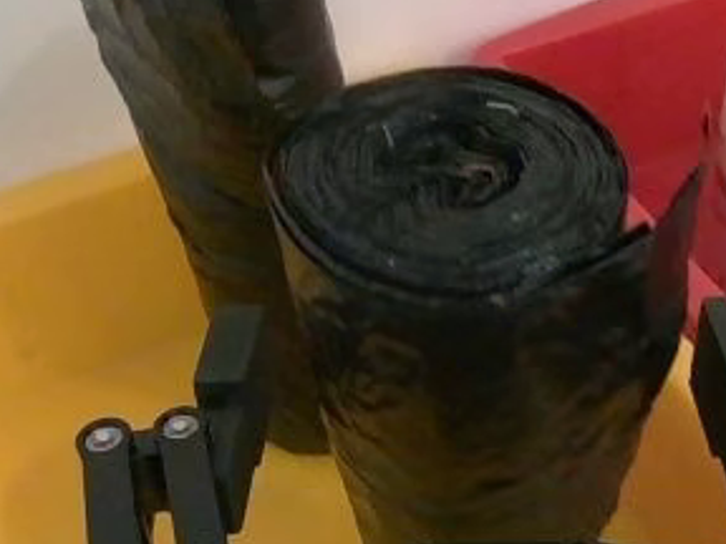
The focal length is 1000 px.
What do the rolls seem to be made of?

Thin plastic film

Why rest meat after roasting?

Resting lets the juices settle back through the meat, so less runs out when it is carved.

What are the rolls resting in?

They are in a yellow bin or tray, next to a red one.

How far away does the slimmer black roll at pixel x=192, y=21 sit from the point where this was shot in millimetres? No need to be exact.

185 mm

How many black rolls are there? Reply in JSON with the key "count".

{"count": 2}

